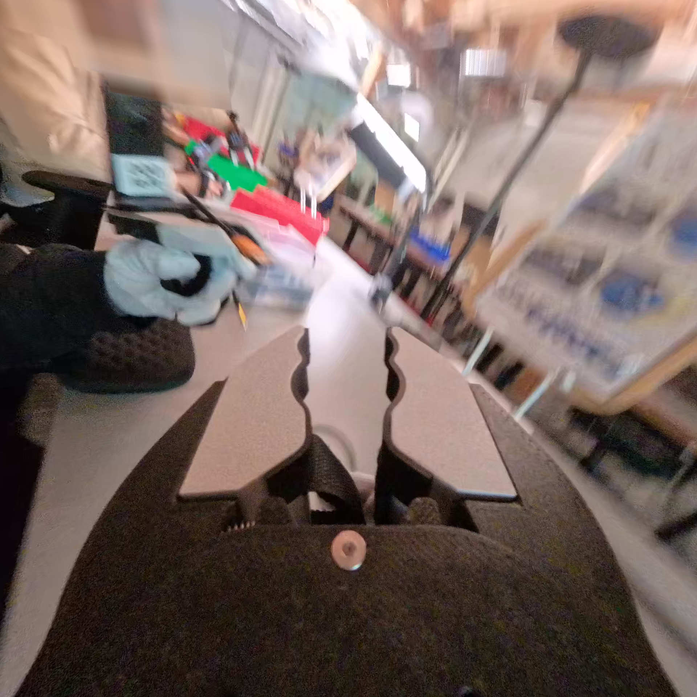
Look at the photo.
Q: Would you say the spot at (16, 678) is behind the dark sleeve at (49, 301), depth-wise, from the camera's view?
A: no
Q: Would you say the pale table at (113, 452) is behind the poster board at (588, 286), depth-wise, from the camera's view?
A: no
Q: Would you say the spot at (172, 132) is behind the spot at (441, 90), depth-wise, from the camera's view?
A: no
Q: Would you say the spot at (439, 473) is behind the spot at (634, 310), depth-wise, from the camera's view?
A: no
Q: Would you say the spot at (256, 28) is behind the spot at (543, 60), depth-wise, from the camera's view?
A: yes
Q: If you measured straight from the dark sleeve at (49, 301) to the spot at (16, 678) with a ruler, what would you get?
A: roughly 10 inches
